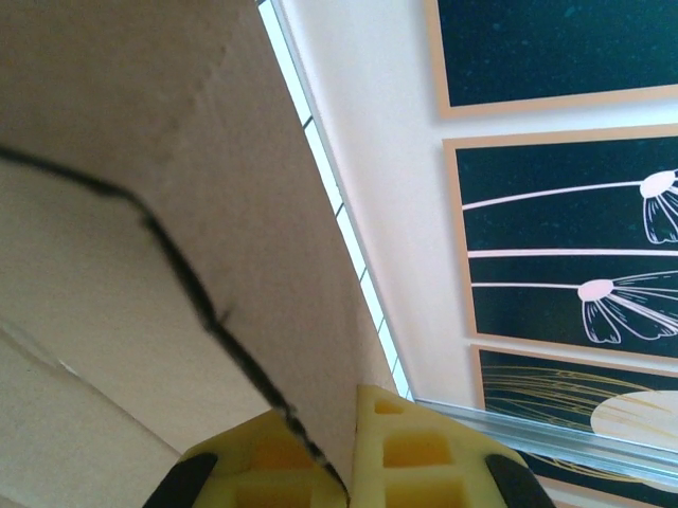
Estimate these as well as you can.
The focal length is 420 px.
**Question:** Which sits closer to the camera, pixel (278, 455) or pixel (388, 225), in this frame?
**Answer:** pixel (278, 455)

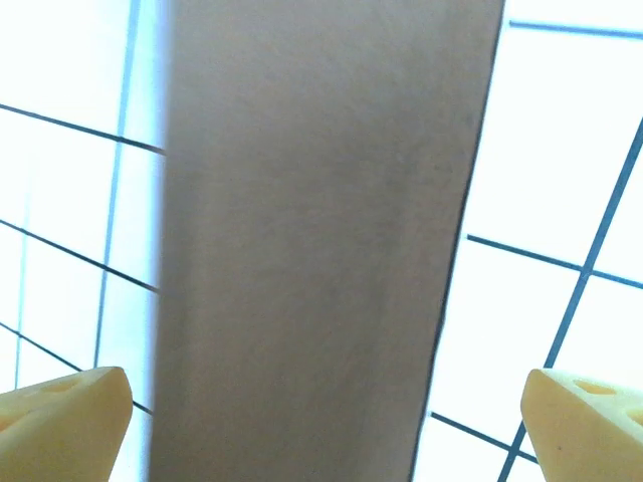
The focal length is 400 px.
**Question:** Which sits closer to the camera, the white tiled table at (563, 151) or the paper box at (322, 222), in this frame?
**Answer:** white tiled table

